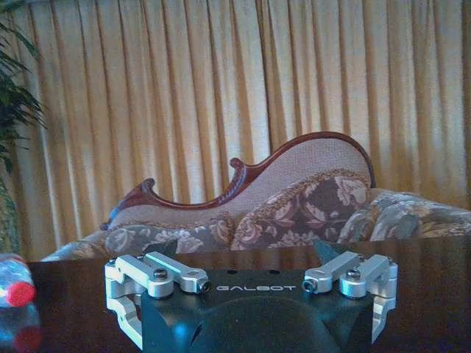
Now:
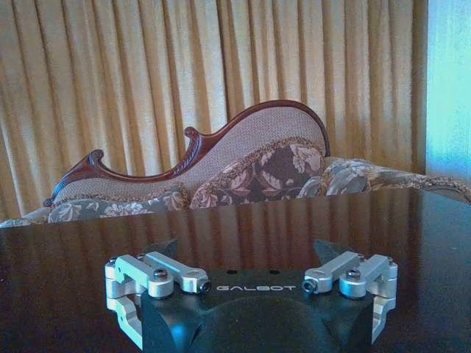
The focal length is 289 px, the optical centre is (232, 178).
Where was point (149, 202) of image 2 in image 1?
[196, 230]
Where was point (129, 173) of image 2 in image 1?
[177, 200]
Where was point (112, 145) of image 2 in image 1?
[162, 174]
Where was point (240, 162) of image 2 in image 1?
[284, 193]
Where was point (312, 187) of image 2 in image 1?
[358, 221]
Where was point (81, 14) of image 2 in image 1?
[139, 56]
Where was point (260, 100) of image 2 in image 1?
[303, 132]
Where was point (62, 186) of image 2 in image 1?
[117, 211]
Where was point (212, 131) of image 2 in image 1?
[256, 162]
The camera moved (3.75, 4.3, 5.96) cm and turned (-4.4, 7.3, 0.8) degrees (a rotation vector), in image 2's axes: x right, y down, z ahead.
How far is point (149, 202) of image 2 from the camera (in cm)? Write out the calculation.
In image 1: (196, 230)
Lens distortion: small
Corrected for the turn = (196, 230) rotated by (4.4, -7.3, -0.8) degrees = (159, 209)
Shift in x = 159 − 149 = 10 px
Pixels from centre = 159 − 232 = -73 px
Depth = (focal length × move right − pixels from centre × move ahead) / shift = (289 × 3.75 − (-73) × 5.96) / 10 = (1083.75 − (-435.08)) / 10 = 1518.83 / 10 = 151.9 cm
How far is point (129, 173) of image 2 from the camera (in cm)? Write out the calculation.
In image 1: (177, 200)
Lens distortion: small
Corrected for the turn = (177, 200) rotated by (4.4, -7.3, -0.8) degrees = (138, 179)
Shift in x = 138 − 129 = 9 px, too small to triangulate
Depth ≈ 220.4 cm
